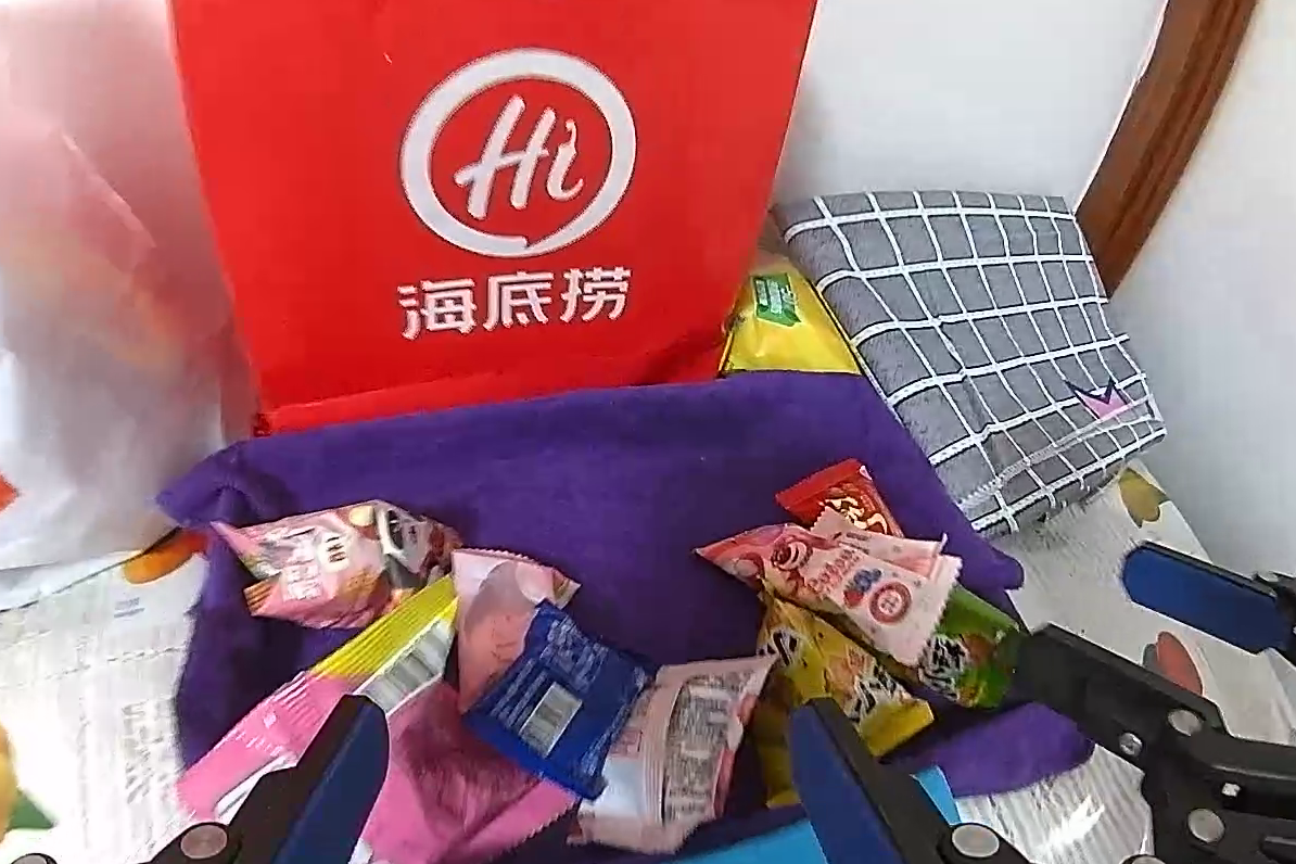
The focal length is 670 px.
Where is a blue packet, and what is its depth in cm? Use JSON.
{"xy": [553, 697], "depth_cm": 21.7}
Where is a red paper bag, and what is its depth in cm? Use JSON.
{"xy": [493, 138], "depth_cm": 19.9}
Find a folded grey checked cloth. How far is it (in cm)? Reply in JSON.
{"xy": [981, 333], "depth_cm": 37.2}
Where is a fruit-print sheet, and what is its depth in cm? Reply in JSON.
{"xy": [37, 681], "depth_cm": 22.1}
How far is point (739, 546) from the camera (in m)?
0.28
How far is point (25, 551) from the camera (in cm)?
20.9
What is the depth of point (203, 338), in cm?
25.7
